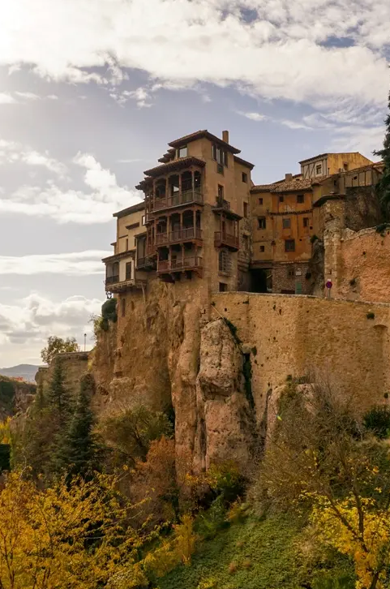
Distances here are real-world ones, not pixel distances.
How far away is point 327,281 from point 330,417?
41.9 ft

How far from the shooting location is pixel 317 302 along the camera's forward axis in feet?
93.5

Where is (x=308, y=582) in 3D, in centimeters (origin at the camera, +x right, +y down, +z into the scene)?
(396, 1005, 1723)

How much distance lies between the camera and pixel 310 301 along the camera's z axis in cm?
2880

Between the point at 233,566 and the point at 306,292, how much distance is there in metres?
25.3

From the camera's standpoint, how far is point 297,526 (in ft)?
69.9

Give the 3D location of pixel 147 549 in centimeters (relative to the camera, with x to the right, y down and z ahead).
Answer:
(-280, 1493, 2913)

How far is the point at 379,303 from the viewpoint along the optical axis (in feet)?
86.3

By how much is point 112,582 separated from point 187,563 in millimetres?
4014

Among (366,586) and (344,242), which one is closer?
(366,586)

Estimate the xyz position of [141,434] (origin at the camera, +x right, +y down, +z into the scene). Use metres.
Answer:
(-4.10, 10.72, 38.46)

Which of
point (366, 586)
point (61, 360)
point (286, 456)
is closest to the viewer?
point (366, 586)

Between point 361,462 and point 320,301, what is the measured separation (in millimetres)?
12058

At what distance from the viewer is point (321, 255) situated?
136ft

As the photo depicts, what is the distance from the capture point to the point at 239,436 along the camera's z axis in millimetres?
31524

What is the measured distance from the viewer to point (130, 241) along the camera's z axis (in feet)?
166

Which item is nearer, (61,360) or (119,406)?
(119,406)

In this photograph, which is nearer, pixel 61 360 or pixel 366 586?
pixel 366 586

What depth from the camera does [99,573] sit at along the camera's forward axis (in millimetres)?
14984

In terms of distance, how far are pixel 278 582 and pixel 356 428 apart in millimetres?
7670

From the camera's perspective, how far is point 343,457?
1563cm

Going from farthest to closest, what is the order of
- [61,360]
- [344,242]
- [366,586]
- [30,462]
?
[61,360]
[30,462]
[344,242]
[366,586]

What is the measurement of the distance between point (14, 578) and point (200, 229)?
2891 centimetres
